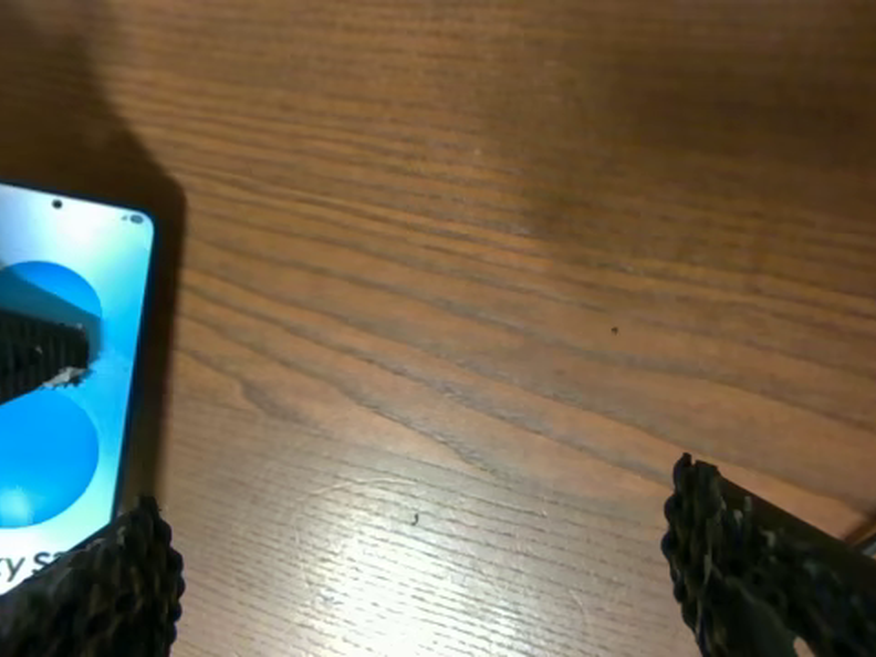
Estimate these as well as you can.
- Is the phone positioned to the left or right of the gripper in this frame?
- Left
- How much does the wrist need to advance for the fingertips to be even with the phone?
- 10.5 cm
